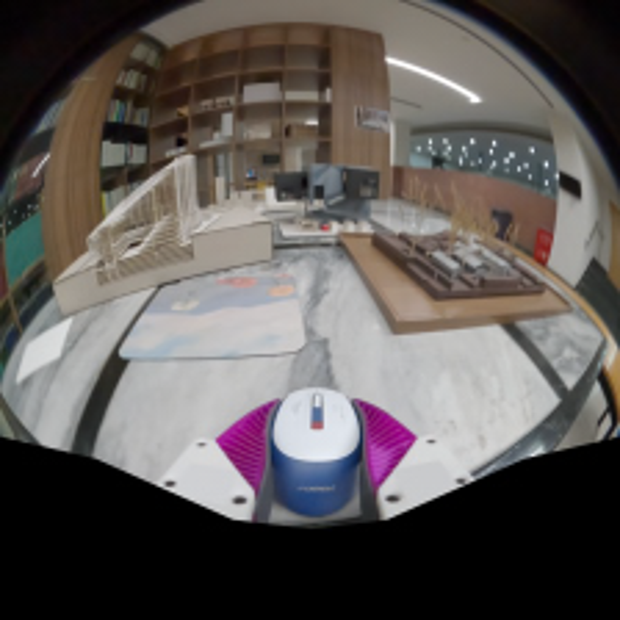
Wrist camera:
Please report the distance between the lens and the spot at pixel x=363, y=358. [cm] That's 25.8 centimetres.
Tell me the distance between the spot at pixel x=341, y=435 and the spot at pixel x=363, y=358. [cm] Best guess: 15.5 centimetres.
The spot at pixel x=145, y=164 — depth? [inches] About 74.0 inches.
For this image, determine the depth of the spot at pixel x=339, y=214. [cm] I'd say 69.5 centimetres.
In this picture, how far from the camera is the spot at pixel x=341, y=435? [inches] 4.3 inches or so.
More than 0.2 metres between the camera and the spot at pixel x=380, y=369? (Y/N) Y
